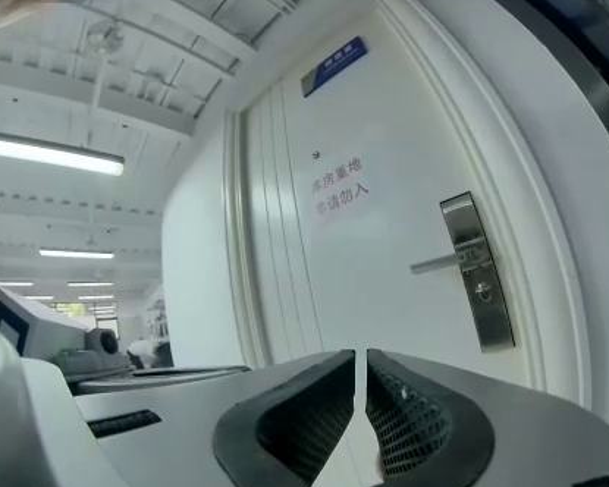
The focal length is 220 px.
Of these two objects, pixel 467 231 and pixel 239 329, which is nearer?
pixel 467 231

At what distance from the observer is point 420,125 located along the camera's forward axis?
461 millimetres

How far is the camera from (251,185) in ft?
3.191

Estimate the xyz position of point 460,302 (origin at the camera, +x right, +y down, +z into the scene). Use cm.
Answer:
(31.2, 12.5, 37.3)

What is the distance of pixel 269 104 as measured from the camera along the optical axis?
966 mm

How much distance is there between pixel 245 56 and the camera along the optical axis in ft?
3.987

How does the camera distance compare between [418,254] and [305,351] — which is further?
[305,351]

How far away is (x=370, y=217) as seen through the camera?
547mm

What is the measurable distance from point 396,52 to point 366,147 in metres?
0.349

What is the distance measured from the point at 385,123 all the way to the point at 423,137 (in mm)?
126

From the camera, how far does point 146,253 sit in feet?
10.708

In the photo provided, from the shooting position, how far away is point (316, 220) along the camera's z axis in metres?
0.681

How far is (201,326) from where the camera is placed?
1.179 m

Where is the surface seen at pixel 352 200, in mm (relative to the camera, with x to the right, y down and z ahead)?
(131, -120, 591)

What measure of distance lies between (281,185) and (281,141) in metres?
0.198

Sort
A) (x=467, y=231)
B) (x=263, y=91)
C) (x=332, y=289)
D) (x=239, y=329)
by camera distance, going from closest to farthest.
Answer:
1. (x=467, y=231)
2. (x=332, y=289)
3. (x=239, y=329)
4. (x=263, y=91)

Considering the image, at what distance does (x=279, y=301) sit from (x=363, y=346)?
34.6cm

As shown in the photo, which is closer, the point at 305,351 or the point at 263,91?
the point at 305,351

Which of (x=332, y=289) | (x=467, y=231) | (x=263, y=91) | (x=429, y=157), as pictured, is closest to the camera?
(x=467, y=231)

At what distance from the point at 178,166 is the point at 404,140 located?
1983 mm

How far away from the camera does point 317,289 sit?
654mm

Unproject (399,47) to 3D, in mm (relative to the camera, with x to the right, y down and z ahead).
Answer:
(268, -619, 511)

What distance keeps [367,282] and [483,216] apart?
312 millimetres
